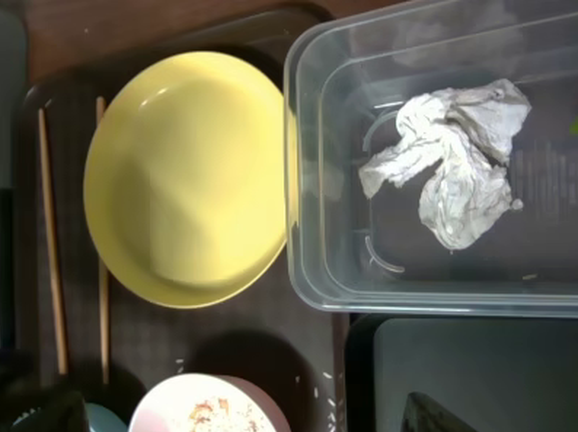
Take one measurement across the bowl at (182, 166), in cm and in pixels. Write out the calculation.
Real span ≈ 18.6 cm
Edges: (184, 54), (184, 307)
Apparent span = 307 - 54 = 253 px
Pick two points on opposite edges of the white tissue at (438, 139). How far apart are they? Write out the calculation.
Real span ≈ 7.3 cm
Edges: (399, 113), (511, 188)
Apparent span = √((511 - 399)² + (188 - 113)²) = 135 px
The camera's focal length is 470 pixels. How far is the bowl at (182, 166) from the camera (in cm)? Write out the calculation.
Distance from the camera = focal length · real span / apparent span = 470 · 18.6 / 253 = 34.6 cm
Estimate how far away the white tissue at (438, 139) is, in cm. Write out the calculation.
Distance from the camera = focal length · real span / apparent span = 470 · 7.3 / 135 = 25.4 cm
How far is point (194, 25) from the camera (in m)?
0.365
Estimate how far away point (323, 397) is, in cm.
31.5
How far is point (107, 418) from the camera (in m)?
0.369
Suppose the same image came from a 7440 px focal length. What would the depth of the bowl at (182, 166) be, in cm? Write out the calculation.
Distance from the camera = focal length · real span / apparent span = 7440 · 18.6 / 253 = 547.0 cm
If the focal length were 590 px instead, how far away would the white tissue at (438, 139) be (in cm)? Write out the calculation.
Distance from the camera = focal length · real span / apparent span = 590 · 7.3 / 135 = 31.9 cm
